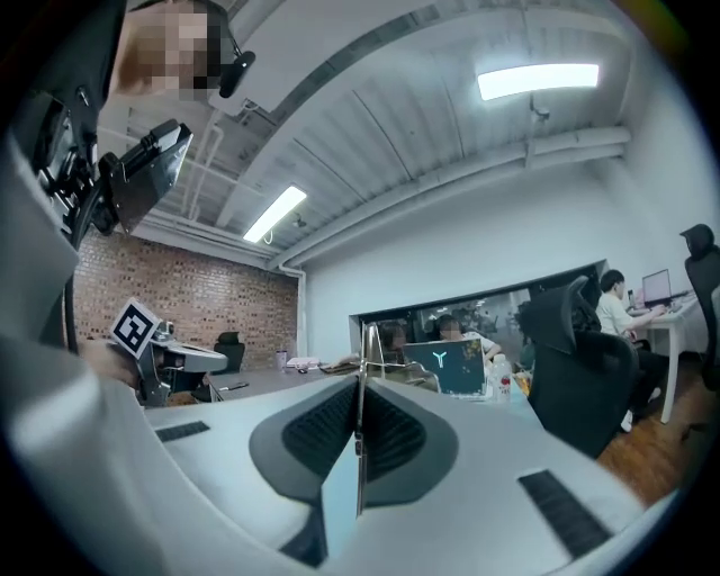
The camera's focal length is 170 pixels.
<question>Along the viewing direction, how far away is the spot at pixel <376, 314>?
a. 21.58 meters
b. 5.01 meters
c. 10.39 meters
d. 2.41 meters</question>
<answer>d. 2.41 meters</answer>
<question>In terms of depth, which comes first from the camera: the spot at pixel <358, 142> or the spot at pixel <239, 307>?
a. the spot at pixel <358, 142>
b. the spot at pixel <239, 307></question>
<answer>a. the spot at pixel <358, 142></answer>
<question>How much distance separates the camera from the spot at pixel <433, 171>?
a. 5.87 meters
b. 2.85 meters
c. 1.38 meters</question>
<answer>c. 1.38 meters</answer>
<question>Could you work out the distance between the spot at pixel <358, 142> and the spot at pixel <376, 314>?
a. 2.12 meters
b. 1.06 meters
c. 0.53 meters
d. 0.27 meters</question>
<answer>a. 2.12 meters</answer>
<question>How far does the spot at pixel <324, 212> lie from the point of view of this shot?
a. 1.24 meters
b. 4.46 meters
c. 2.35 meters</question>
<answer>c. 2.35 meters</answer>
